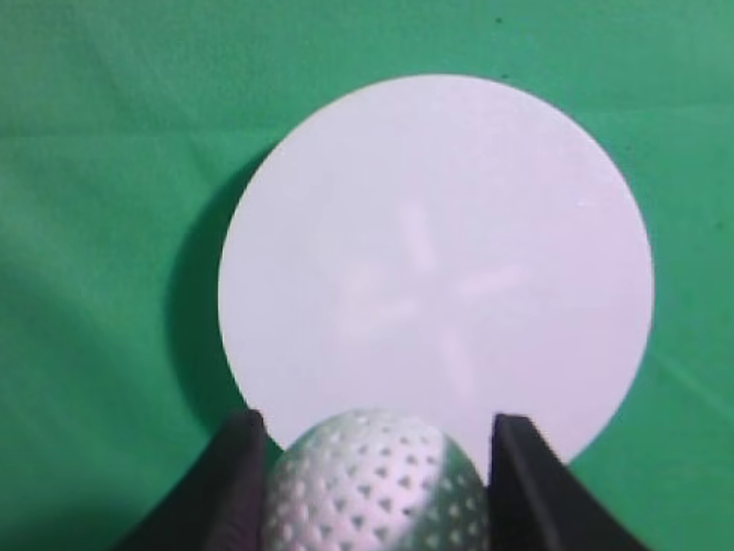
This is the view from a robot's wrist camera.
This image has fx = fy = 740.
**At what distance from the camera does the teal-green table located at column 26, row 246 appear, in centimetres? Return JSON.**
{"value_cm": 22.9}

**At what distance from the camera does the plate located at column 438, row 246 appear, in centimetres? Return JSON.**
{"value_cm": 20.7}

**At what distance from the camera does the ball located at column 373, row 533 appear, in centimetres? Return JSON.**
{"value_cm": 10.5}

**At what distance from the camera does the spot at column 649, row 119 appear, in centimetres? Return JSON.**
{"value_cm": 20.4}

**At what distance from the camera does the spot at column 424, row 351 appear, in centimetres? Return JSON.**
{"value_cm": 21.0}

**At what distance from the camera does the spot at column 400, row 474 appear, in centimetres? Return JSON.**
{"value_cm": 10.9}

